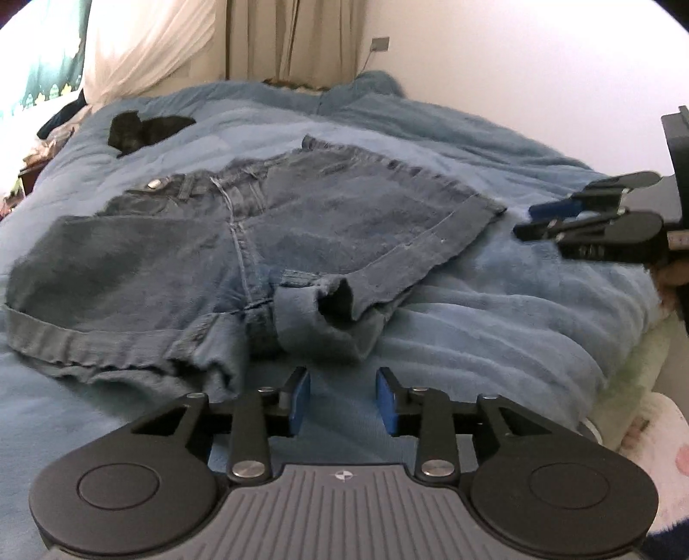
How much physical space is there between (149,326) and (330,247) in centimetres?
15.3

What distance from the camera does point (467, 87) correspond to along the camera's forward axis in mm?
1032

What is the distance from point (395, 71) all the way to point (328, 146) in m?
1.365

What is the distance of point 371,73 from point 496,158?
3.180 feet

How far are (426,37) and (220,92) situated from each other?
3.251ft

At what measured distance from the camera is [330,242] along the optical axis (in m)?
0.262

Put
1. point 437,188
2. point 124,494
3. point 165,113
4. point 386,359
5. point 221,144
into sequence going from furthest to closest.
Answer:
point 165,113 > point 221,144 > point 437,188 > point 386,359 > point 124,494

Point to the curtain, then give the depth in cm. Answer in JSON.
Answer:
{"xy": [267, 38], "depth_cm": 132.0}

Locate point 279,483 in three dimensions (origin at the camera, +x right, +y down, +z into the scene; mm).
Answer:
(-14, 39, 59)

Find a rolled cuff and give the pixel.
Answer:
(323, 310)

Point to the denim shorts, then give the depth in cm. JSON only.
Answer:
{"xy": [267, 241], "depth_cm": 26.3}

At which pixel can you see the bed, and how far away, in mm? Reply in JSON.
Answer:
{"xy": [495, 327], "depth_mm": 209}

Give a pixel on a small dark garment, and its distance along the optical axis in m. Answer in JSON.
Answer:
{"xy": [138, 129], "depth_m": 0.843}

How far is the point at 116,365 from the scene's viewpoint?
16.7cm

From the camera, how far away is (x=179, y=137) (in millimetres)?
793

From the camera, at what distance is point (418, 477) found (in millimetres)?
62

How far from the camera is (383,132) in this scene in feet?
3.526

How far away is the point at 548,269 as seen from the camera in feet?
0.850

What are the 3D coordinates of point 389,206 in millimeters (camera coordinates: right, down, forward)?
(42, -89, 304)

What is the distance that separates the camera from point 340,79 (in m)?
1.659

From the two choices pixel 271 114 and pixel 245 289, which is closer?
pixel 245 289

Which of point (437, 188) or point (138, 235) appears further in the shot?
point (437, 188)
